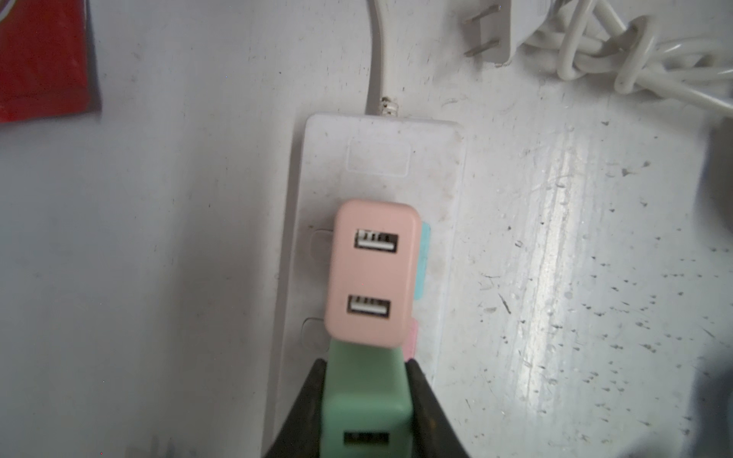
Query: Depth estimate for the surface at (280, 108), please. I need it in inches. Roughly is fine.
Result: 6 inches
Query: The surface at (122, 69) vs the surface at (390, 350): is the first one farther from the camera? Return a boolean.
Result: true
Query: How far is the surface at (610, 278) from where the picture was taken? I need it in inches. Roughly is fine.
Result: 5 inches
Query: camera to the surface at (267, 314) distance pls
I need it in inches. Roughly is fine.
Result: 6 inches
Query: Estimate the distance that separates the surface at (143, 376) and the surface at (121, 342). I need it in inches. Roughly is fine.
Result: 1 inch
